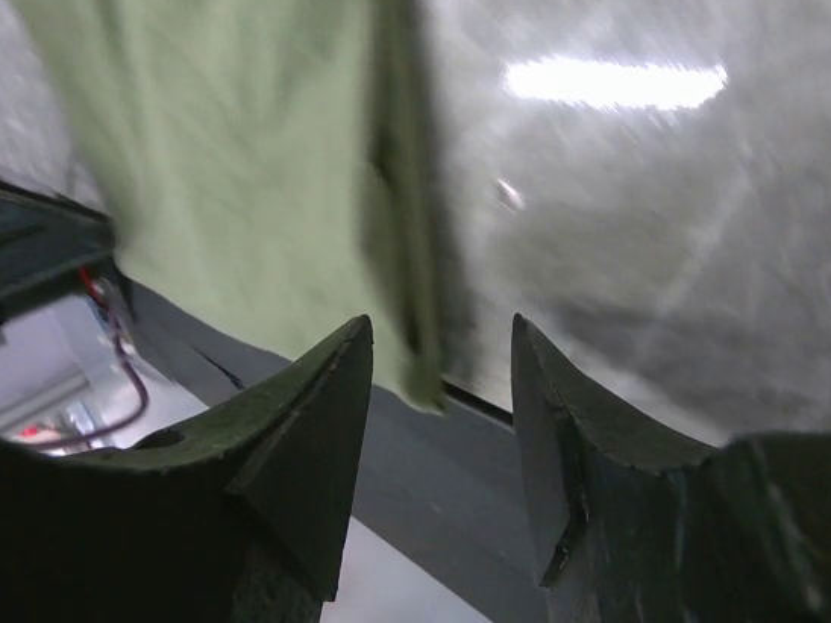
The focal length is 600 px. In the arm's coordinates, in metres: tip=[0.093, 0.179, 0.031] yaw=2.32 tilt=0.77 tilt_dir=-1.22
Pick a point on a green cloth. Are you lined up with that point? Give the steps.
Green cloth: at (214, 32)
Where the gripper would land if lowered straight down: (495, 290)
Offset right in the image ≈ -0.107 m
Offset up in the image ≈ 0.053 m
Image right, in the arm's axes = (cos(yaw), sin(yaw)) = (cos(2.32), sin(2.32)) = (-0.681, 0.732)
Image up, in the arm's axes = (-sin(yaw), cos(yaw)) = (-0.732, -0.681)
Move = offset right × image right + offset up × image up = -0.107 × (-0.681, 0.732) + 0.053 × (-0.732, -0.681) = (0.034, -0.114) m
Goal = tip + move = (0.093, 0.179) + (0.034, -0.114) = (0.127, 0.065) m
Distance to move = √(0.034² + (-0.114)²) = 0.119 m
Lined up (within 0.02 m)? 0.119 ≥ 0.02, so no
